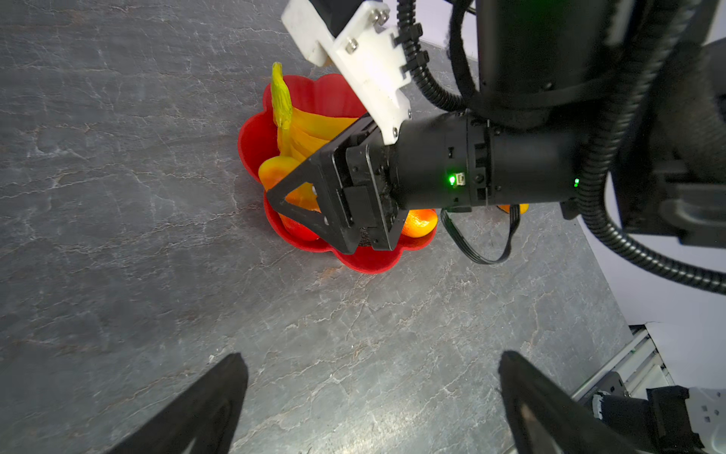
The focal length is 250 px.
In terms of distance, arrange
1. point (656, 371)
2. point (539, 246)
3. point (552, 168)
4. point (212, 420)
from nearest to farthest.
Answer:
point (212, 420), point (552, 168), point (539, 246), point (656, 371)

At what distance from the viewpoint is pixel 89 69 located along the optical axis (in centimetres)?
26.2

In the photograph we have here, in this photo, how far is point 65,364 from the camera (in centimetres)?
18.7

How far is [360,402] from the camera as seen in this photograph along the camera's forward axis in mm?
265

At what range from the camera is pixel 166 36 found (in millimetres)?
312

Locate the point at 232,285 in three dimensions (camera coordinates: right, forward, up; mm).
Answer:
(-132, 251, -57)

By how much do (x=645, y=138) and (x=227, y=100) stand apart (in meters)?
0.37

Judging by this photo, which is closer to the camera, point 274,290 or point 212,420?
point 212,420

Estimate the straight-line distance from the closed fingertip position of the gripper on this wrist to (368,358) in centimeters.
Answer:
21.1

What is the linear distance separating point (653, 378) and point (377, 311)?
2.170 feet

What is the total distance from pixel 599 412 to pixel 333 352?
43.2 cm

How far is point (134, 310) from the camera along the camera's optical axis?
214mm

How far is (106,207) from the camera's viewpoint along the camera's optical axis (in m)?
0.23

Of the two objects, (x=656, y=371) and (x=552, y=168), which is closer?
(x=552, y=168)

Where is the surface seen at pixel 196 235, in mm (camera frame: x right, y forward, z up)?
(-168, 253, -11)

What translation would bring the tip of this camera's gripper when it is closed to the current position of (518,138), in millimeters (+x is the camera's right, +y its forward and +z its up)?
(73, 26, 88)

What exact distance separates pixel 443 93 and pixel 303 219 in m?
0.11

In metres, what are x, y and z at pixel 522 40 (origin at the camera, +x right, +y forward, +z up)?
(0.059, 0.096, 0.064)

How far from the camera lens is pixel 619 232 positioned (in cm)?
11.5

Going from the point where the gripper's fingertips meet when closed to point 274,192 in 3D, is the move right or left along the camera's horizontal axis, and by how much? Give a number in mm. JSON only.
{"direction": "left", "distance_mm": 63}

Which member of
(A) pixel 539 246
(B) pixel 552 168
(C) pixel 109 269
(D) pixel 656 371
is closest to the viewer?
(B) pixel 552 168

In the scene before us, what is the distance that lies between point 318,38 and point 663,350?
890mm

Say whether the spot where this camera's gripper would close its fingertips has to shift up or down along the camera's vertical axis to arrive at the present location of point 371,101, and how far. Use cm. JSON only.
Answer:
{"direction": "up", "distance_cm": 11.1}

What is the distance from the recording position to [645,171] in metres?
0.10

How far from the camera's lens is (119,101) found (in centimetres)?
26.4

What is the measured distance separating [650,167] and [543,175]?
3.4 cm
